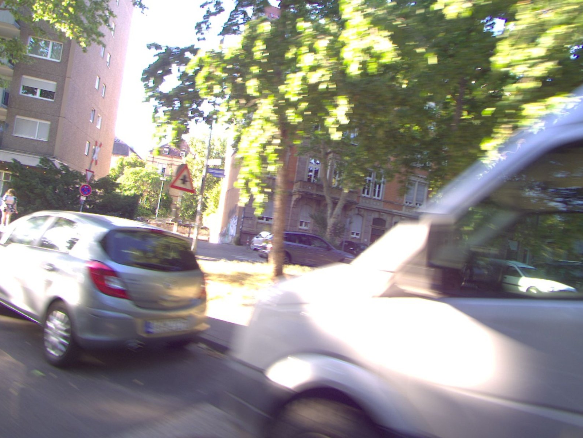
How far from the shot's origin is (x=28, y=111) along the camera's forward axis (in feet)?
80.7

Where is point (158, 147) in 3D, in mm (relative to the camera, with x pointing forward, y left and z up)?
(7461, 2798, 1442)

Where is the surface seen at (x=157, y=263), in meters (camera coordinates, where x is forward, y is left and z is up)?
(3.79, 1.45, -0.46)

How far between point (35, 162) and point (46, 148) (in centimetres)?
194

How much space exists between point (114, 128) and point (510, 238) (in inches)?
1634

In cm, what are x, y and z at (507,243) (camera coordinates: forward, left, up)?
(156, -91, -10)

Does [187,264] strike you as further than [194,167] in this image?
No

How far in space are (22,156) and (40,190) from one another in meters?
7.15

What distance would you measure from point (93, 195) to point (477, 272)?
2190 centimetres

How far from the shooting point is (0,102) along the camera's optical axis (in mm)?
23321

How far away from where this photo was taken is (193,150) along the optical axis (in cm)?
6804

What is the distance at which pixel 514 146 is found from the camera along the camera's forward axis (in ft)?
5.44

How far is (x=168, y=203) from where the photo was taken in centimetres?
7537

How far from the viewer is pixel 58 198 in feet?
61.6

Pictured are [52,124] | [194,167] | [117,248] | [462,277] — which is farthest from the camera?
[194,167]

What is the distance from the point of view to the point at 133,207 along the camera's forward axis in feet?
68.2

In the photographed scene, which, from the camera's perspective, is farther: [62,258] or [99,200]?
[99,200]

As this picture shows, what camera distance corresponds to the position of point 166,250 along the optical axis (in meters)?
3.91

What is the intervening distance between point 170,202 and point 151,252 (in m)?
76.1

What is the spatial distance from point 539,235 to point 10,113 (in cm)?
3151

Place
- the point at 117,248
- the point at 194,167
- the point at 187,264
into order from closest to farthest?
the point at 117,248, the point at 187,264, the point at 194,167

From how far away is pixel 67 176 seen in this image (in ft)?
65.5

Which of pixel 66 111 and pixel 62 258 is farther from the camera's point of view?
pixel 66 111
